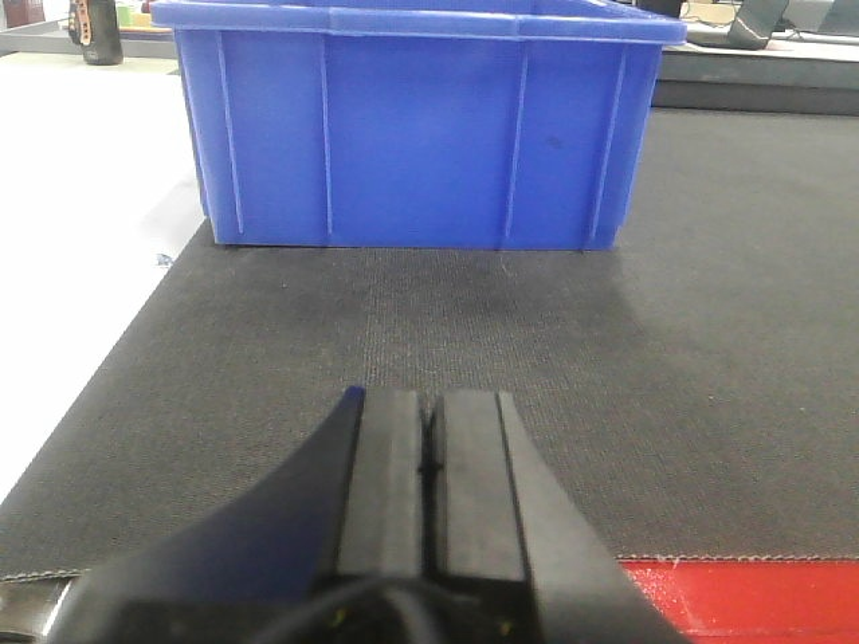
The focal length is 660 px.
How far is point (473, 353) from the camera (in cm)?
37.6
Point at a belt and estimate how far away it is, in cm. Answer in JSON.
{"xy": [671, 336], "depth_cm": 40.3}
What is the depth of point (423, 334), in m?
0.391
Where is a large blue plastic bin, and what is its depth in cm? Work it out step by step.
Position in the image: (415, 128)
Edges: (189, 125), (646, 125)
Span in the image = 646 - 189 = 457 px
Actual span ≈ 31.7 cm
Distance = focal length * actual span / span in the image = 660 * 31.7 / 457 = 45.8 cm
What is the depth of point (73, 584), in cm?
23.4
